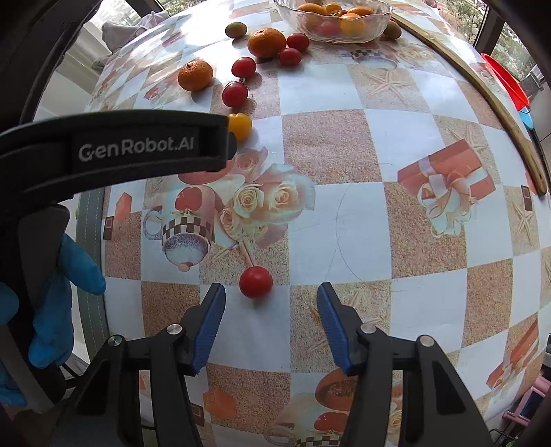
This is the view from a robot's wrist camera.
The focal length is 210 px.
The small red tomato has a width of 2.0 cm.
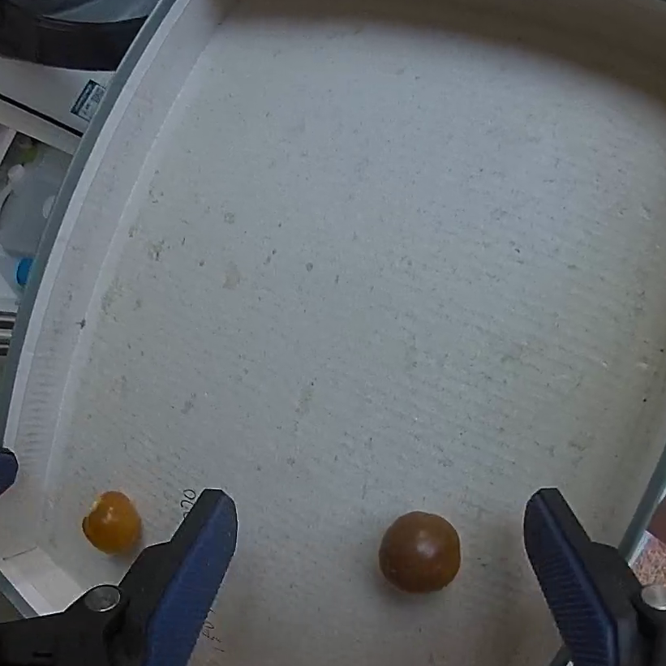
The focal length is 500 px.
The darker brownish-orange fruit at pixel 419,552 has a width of 2.3 cm.
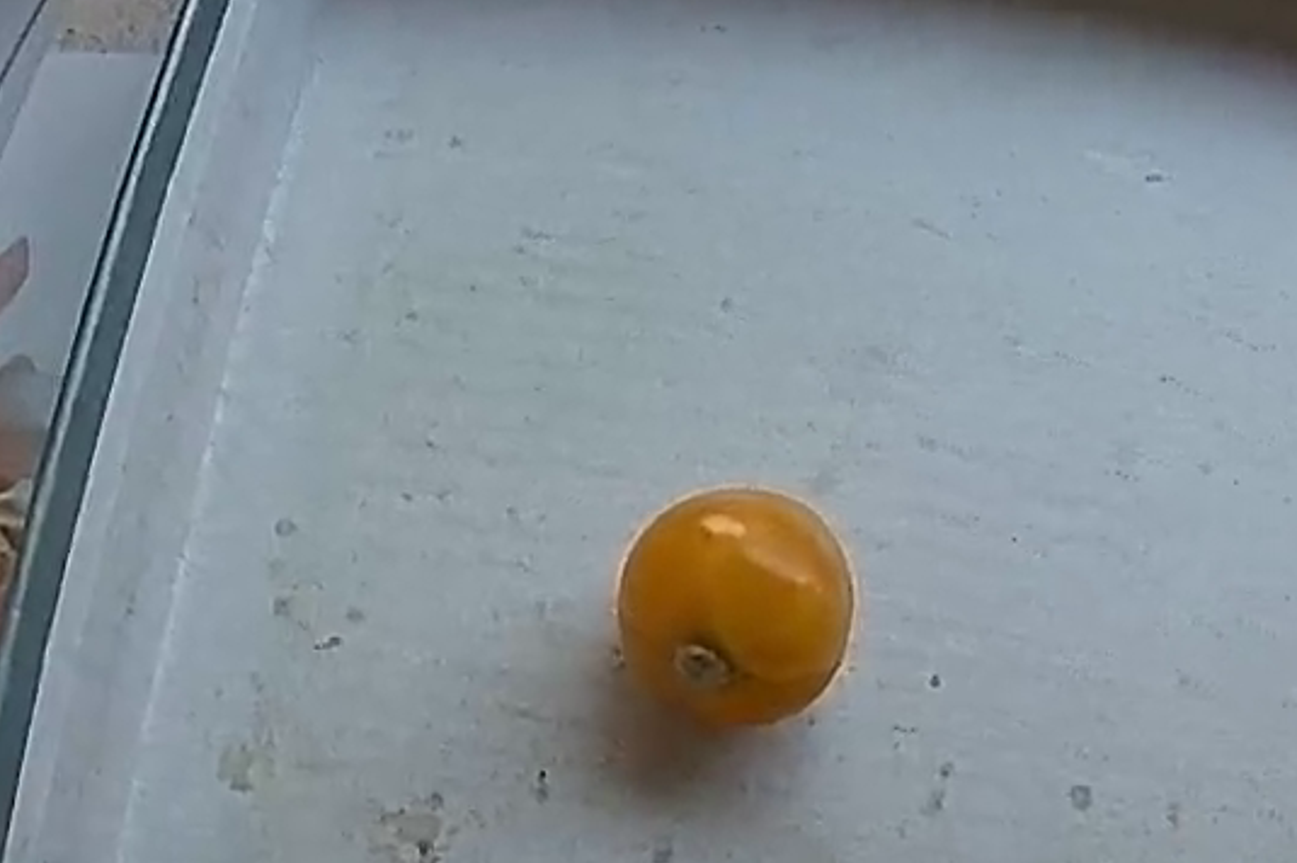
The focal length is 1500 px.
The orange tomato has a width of 2.1 cm.
